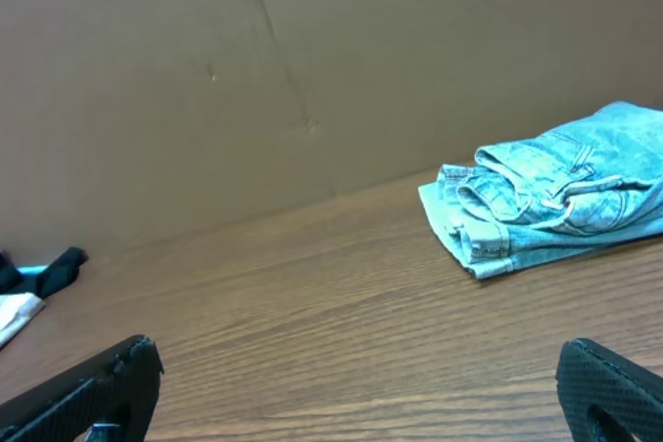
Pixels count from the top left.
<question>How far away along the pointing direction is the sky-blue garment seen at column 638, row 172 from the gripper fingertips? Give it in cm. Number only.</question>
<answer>30.0</answer>
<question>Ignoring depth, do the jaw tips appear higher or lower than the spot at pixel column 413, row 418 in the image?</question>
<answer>higher</answer>
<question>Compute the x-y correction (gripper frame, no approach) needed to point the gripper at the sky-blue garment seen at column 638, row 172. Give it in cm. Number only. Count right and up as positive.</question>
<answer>[25.9, -6.6]</answer>
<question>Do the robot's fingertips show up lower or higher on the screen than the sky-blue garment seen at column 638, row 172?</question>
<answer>lower</answer>
